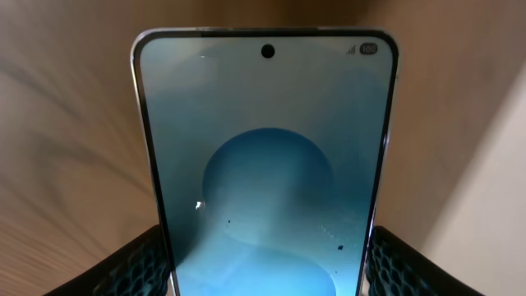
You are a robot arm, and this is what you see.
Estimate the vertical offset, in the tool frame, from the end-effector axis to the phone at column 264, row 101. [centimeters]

Up by 5.2 cm.

